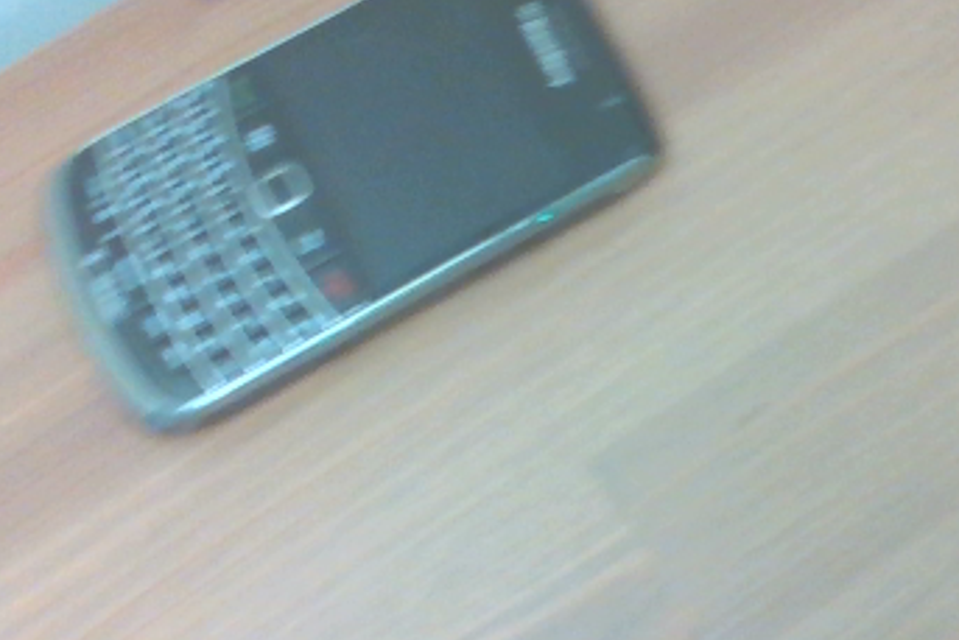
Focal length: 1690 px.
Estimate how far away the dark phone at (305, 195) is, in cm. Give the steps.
Real size ≈ 10.4 cm
Edges: (81, 320), (602, 31)
Apparent size = √((602 − 81)² + (320 − 31)²) = 596 px
Depth = focal length × real size ÷ apparent size = 1690 × 10.4 ÷ 596 = 29.5 cm
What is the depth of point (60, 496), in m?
0.296
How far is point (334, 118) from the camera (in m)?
0.301
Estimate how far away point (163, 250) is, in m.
0.296
